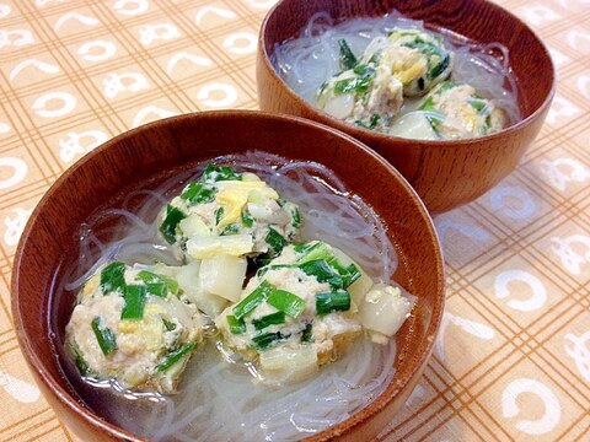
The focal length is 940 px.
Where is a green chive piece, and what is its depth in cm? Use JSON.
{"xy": [323, 273], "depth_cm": 26.3}
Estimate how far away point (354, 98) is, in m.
0.322
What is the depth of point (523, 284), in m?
0.336
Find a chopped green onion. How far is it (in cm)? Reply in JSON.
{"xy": [252, 300], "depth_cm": 25.9}
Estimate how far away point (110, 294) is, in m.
0.260
